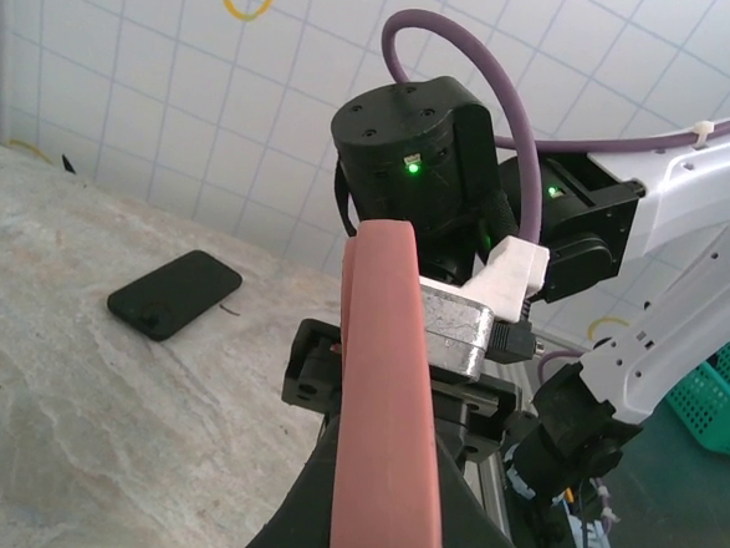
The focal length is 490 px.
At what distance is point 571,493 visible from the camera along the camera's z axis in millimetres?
527

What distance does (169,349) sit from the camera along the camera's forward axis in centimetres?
47.7

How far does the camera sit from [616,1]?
56.1 cm

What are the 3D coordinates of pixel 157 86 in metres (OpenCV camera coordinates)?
(-0.273, -0.246, 0.639)

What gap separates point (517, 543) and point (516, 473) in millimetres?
68

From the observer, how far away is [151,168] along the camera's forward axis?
0.700m

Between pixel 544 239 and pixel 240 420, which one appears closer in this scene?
pixel 544 239

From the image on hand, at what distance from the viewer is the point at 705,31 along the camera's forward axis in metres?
0.572

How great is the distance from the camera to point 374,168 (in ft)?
0.695

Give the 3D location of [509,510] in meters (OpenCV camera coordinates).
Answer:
(0.144, 0.235, 0.482)

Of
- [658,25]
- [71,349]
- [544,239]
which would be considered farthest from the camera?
[658,25]

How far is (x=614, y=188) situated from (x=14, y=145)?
779 mm

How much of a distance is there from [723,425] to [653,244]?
1.862 feet

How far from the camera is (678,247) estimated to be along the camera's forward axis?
0.726 m

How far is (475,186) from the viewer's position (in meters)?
0.234

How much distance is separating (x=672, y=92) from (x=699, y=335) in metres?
0.375

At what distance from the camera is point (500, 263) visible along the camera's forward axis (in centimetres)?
16.4

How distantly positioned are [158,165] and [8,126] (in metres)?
0.208

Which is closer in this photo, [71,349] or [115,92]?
[71,349]

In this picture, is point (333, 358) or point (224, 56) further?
point (224, 56)

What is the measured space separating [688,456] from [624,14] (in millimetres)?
603

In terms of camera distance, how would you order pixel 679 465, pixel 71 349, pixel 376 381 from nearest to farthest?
pixel 376 381 → pixel 71 349 → pixel 679 465

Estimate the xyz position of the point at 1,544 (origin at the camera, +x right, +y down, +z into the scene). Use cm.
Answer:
(-22.8, 17.0, 30.7)
